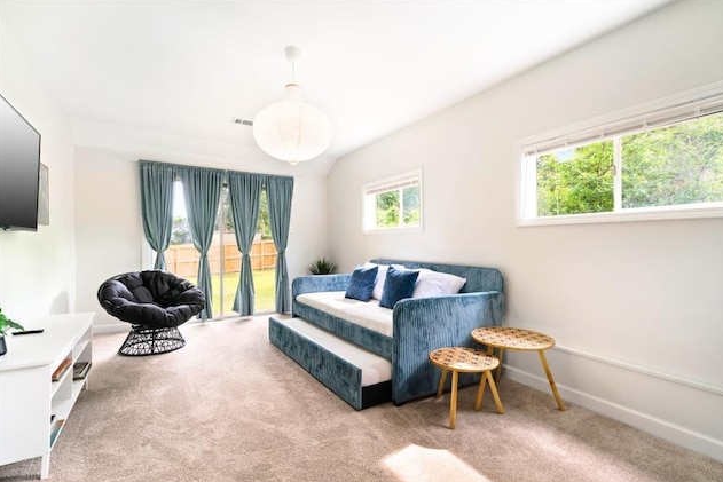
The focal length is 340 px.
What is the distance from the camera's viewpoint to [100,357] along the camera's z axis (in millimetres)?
3533

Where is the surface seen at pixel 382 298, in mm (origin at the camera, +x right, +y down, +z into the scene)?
(207, 575, 3415)

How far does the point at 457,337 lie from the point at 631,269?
125 cm

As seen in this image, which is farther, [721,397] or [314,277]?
[314,277]

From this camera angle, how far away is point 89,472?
1747mm

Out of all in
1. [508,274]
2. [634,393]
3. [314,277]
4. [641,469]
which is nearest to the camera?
[641,469]

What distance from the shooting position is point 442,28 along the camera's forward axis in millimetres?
2291

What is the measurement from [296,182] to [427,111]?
9.60ft

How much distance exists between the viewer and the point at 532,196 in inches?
115

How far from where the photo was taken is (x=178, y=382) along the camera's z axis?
113 inches

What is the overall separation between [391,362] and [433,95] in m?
2.51

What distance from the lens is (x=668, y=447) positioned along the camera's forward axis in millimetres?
1956

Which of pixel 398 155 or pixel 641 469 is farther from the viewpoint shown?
pixel 398 155

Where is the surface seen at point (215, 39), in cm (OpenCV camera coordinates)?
(-103, -142, 241)

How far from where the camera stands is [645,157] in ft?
7.39

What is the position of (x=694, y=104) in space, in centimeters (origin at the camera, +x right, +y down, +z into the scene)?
(192, -78, 196)

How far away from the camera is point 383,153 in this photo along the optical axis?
4737mm

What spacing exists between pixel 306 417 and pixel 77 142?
14.6 feet

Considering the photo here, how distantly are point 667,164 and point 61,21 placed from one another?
4.01 metres

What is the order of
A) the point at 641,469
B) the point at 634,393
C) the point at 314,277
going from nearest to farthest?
the point at 641,469 → the point at 634,393 → the point at 314,277

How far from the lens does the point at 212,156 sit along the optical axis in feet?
16.7

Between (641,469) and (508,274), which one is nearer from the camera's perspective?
(641,469)

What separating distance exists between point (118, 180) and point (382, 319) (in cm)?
423
